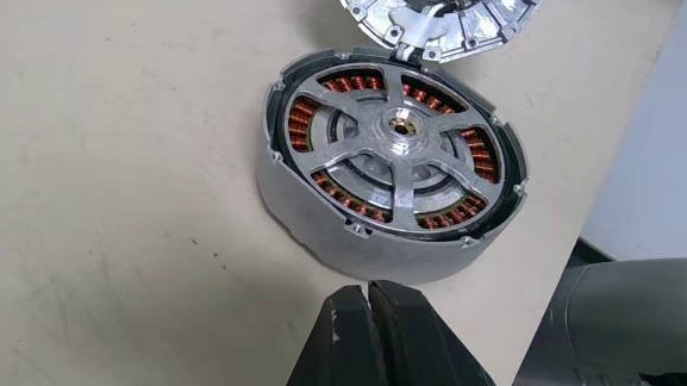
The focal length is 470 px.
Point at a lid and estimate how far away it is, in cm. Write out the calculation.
Position in the image: (438, 10)
Edge pixels: (348, 9), (534, 9)
Size in pixels = 534 - 348 = 186 px
Real size ~ 6.8 cm
Distance = focal length * real size / size in pixels = 470 * 6.8 / 186 = 17.2 cm
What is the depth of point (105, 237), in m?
0.139
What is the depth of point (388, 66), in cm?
16.9
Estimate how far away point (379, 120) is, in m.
0.155
